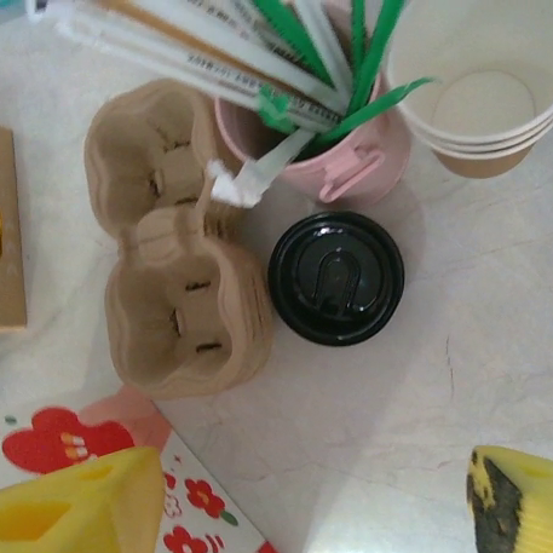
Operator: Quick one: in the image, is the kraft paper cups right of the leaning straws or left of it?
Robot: right
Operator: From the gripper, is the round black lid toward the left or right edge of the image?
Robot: right
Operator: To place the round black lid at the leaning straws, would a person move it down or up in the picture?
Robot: up
